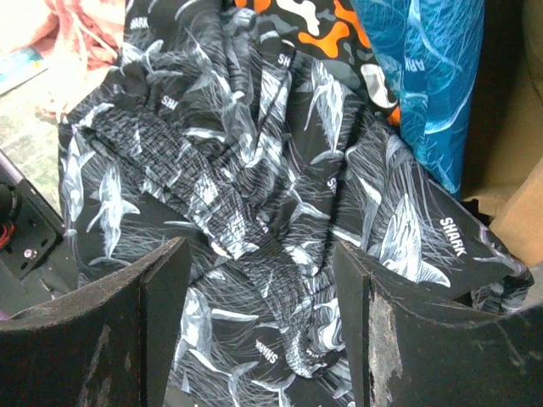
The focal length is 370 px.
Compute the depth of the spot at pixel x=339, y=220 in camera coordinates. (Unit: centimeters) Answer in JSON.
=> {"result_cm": 32.1}
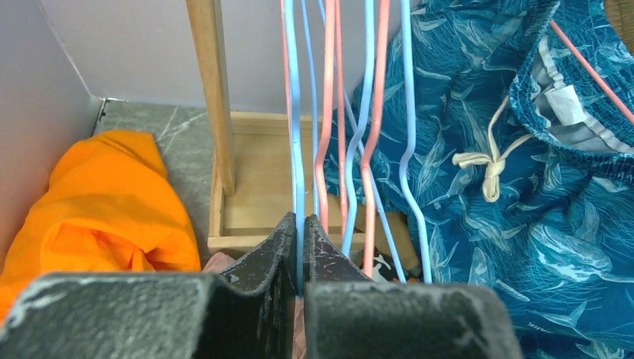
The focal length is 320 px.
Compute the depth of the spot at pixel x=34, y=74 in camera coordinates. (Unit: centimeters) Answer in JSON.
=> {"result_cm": 43.1}
